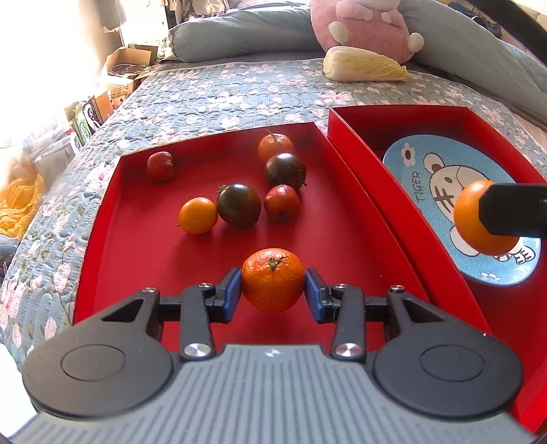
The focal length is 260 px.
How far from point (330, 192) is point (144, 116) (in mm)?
378

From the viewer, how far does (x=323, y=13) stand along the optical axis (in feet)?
1.757

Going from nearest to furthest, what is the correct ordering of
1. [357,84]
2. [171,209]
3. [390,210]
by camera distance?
[390,210], [171,209], [357,84]

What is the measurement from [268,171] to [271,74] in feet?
1.320

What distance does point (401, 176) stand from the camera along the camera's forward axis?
0.250 meters

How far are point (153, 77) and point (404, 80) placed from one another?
66.4 centimetres

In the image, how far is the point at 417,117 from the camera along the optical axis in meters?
0.270

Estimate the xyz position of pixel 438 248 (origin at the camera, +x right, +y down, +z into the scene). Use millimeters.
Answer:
(101, 20, 132)

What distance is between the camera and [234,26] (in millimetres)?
609

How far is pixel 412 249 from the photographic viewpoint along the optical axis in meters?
0.159

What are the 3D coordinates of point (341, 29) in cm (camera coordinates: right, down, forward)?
(17.1, -47.1, 50.6)

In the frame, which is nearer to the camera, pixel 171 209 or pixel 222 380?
pixel 222 380

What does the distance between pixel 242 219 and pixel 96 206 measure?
0.190 m

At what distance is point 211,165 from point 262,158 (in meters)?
0.060

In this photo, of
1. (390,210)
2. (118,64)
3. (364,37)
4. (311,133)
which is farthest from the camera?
(118,64)

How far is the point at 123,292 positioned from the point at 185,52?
74.3 cm

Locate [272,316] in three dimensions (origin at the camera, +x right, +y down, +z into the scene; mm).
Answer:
(-1, 71, 169)

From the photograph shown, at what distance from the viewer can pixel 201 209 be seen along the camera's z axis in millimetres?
209

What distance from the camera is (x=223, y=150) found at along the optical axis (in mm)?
295

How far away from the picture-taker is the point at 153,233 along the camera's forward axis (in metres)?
0.221

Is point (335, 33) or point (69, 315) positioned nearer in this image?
point (69, 315)

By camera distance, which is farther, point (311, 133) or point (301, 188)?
point (311, 133)

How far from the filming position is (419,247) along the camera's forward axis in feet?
0.496
